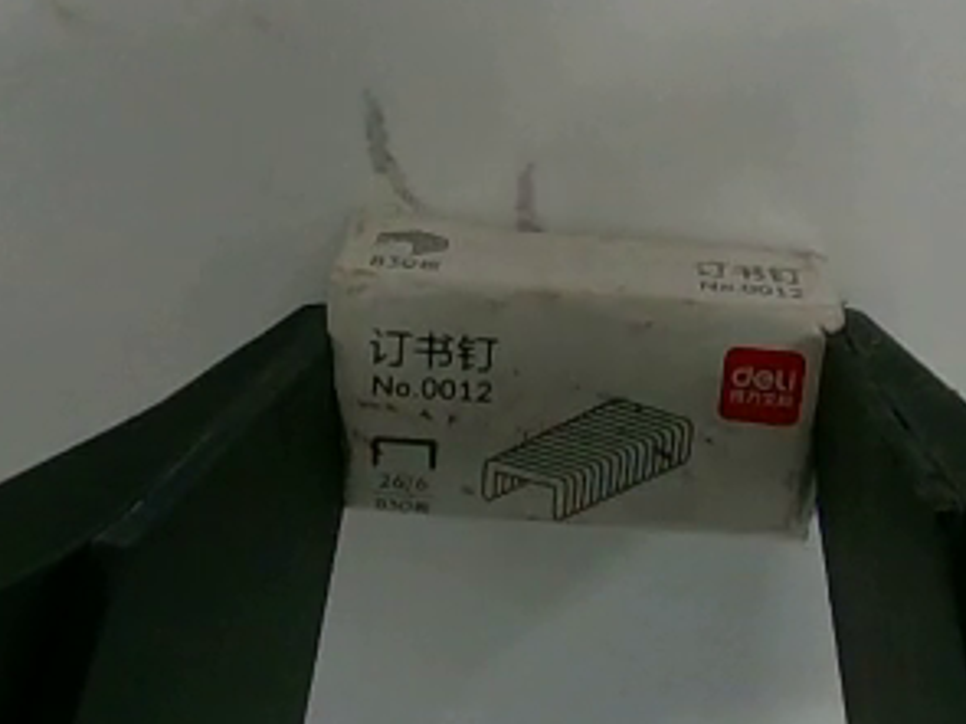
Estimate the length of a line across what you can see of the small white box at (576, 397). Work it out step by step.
Real span ≈ 3.1 cm
Endpoints: (565, 519), (591, 236)
Span in the image = sqrt((591 - 565)^2 + (519 - 236)^2) = 284 px
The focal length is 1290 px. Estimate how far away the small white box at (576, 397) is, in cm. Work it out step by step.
Depth = focal length * real span / span in the image = 1290 * 3.1 / 284 = 14.1 cm
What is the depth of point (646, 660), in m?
0.17
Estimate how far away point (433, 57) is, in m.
0.14
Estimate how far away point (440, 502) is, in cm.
14.0
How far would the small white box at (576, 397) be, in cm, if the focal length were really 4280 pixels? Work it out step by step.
Depth = focal length * real span / span in the image = 4280 * 3.1 / 284 = 46.7 cm
